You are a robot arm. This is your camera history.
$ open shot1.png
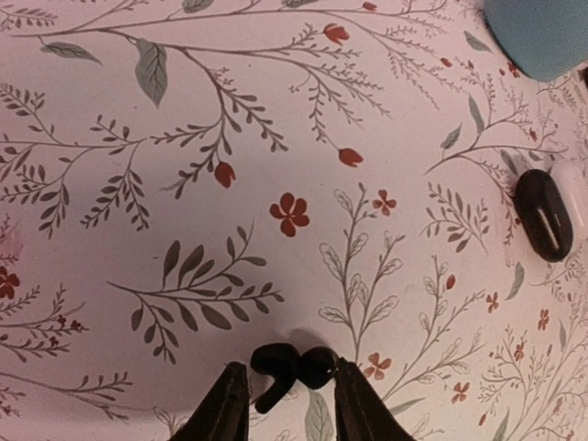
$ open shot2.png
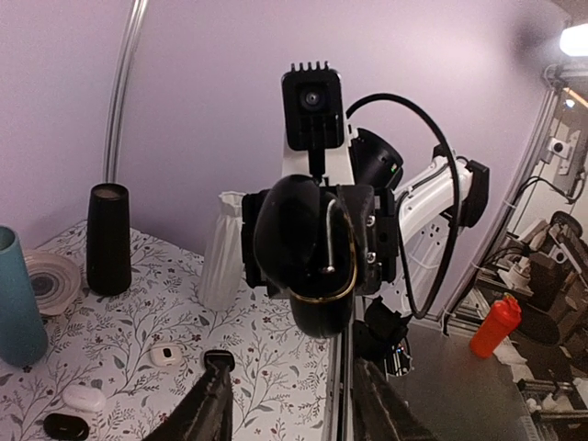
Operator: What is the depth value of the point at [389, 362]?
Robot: approximately 59.9cm
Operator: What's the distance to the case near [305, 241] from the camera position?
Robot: approximately 8.9cm
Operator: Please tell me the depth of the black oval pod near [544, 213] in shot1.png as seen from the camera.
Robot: approximately 15.0cm
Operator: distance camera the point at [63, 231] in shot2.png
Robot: approximately 66.0cm
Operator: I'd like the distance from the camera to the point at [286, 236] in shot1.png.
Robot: approximately 12.6cm
